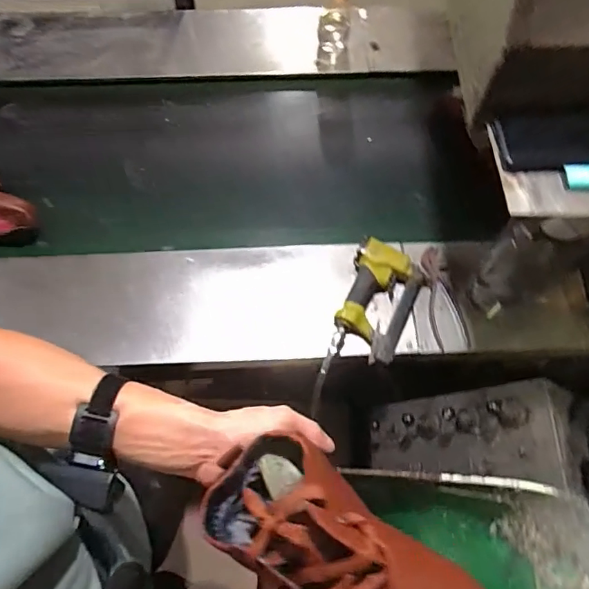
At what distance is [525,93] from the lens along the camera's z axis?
55.8cm

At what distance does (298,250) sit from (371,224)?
15.05 inches

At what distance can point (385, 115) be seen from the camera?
1143mm

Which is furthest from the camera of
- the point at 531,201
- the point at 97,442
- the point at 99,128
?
the point at 99,128

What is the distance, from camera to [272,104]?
1.13 meters

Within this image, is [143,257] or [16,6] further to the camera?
[16,6]

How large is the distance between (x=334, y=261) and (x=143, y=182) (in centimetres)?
52.7

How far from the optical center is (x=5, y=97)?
1.08 metres

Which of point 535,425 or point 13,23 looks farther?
point 13,23

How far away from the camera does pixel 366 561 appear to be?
352 millimetres

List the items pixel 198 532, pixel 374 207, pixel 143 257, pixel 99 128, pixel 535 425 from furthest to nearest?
pixel 198 532 > pixel 374 207 > pixel 99 128 > pixel 143 257 > pixel 535 425

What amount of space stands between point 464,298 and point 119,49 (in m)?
0.99

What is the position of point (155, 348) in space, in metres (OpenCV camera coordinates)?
(-0.254, 0.098, 0.905)

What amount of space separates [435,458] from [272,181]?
70.7cm

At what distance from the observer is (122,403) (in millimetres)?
441

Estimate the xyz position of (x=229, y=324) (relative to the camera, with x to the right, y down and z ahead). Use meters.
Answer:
(-0.121, 0.056, 0.928)

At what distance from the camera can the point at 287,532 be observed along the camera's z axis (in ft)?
1.18

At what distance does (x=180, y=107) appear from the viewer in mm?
1118

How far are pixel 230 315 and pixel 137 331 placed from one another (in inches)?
6.74

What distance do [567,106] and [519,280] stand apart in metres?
0.41

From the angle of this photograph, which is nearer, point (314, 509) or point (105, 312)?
point (314, 509)

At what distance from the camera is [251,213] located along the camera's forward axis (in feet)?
4.04

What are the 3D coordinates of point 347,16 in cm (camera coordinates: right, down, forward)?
(13.0, -68.4, 121.5)
